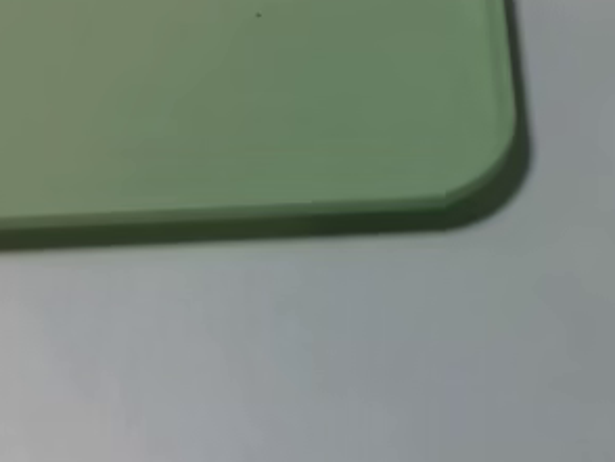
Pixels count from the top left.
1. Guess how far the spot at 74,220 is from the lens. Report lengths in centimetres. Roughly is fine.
36 centimetres
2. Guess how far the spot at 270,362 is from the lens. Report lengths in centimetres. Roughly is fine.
33 centimetres
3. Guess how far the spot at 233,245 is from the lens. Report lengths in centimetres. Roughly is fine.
35 centimetres
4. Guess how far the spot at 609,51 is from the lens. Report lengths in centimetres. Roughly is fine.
37 centimetres
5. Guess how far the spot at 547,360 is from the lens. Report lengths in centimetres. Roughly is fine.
32 centimetres
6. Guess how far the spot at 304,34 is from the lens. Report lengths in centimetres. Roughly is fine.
39 centimetres
